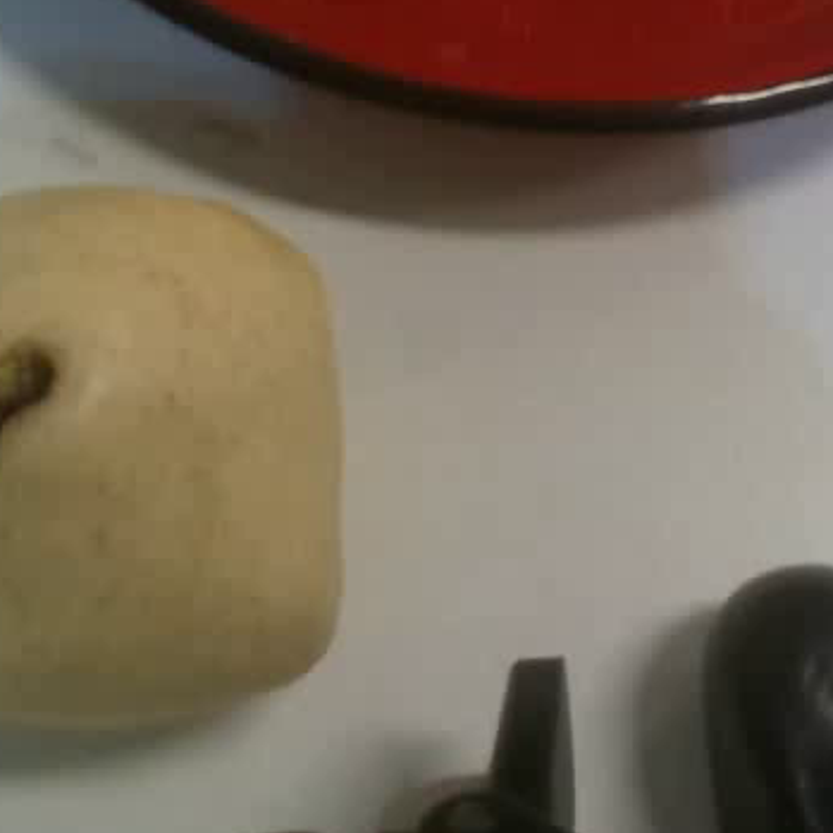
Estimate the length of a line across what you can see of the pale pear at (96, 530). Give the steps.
True span ≈ 6.4 cm
Opposite edges: (96, 189), (96, 724)
Span in the image = 724 - 189 = 535 px
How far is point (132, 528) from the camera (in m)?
0.154
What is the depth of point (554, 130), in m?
0.226
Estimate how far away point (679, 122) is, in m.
0.228
